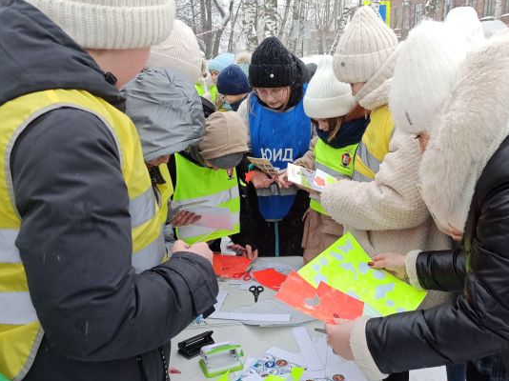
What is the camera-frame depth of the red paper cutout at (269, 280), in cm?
215.6
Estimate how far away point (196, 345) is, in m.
1.59
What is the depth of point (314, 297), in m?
1.46
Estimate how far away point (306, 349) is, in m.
1.59
